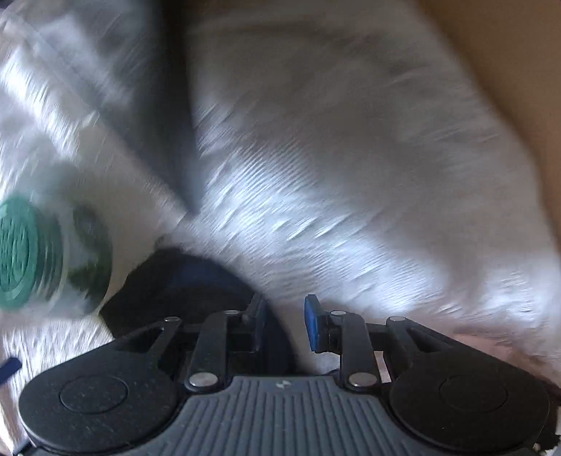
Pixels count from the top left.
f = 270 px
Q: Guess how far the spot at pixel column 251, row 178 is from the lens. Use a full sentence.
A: From the lens, the spot at pixel column 251, row 178 is about 0.136 metres away.
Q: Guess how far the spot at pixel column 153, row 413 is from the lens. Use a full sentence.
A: From the lens, the spot at pixel column 153, row 413 is about 0.040 metres away.
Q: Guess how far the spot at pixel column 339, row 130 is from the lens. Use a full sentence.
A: From the lens, the spot at pixel column 339, row 130 is about 0.134 metres away.
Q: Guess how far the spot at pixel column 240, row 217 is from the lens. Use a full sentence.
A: From the lens, the spot at pixel column 240, row 217 is about 0.137 metres away.
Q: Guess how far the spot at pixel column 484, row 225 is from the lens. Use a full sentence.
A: From the lens, the spot at pixel column 484, row 225 is about 0.133 metres away.
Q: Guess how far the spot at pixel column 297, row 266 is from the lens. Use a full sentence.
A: From the lens, the spot at pixel column 297, row 266 is about 0.137 metres away.
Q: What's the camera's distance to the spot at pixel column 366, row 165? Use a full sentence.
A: The spot at pixel column 366, row 165 appears at a camera distance of 0.134 metres.
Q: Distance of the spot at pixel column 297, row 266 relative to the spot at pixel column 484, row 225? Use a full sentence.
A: distance from the spot at pixel column 484, row 225 to the spot at pixel column 297, row 266 is roughly 0.120 metres
